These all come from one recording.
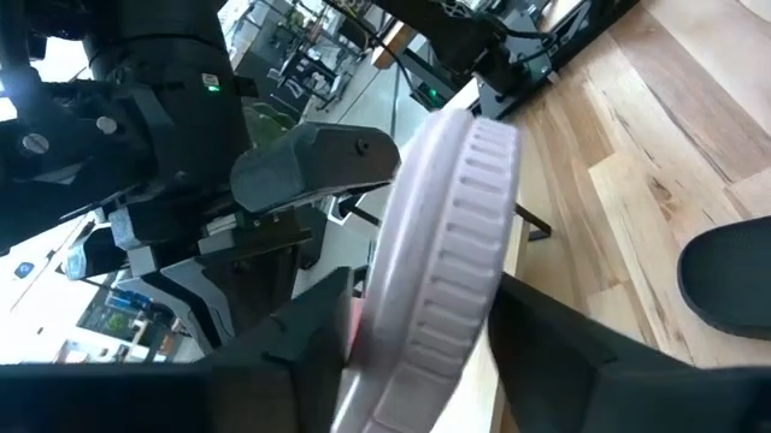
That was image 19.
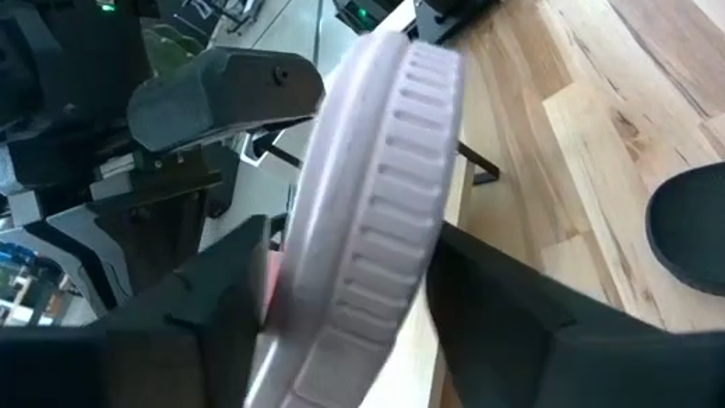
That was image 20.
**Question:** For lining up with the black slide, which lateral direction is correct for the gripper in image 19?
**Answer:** Right

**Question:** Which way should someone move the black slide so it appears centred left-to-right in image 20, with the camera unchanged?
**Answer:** Left

